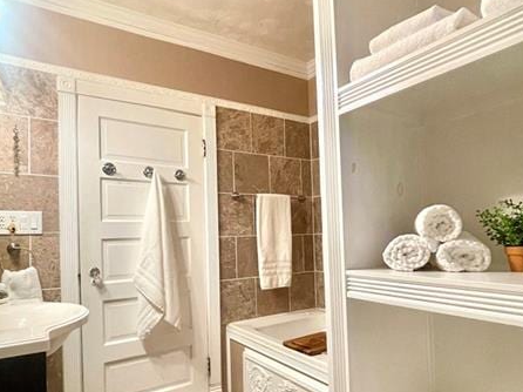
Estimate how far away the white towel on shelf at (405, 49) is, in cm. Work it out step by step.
Edges: (349, 72), (471, 11)
Actual size ≈ 28.1 cm
Size in the image = √((471 - 349)² + (72 - 11)²) = 136 px
Focal length ≈ 340 px
Distance from the camera = focal length · actual size / size in the image = 340 · 28.1 / 136 = 70.2 cm
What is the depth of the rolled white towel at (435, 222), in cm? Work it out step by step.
Edges: (414, 224), (463, 224)
Actual size ≈ 11.1 cm
Size in the image = 463 - 414 = 49 px
Distance from the camera = focal length · actual size / size in the image = 340 · 11.1 / 49 = 77.0 cm
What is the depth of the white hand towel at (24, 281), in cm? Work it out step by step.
Edges: (1, 283), (40, 283)
Actual size ≈ 17.7 cm
Size in the image = 40 - 1 = 39 px
Distance from the camera = focal length · actual size / size in the image = 340 · 17.7 / 39 = 154.3 cm
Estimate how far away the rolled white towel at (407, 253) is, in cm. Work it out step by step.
Edges: (382, 253), (431, 253)
Actual size ≈ 11.5 cm
Size in the image = 431 - 382 = 49 px
Distance from the camera = focal length · actual size / size in the image = 340 · 11.5 / 49 = 79.8 cm
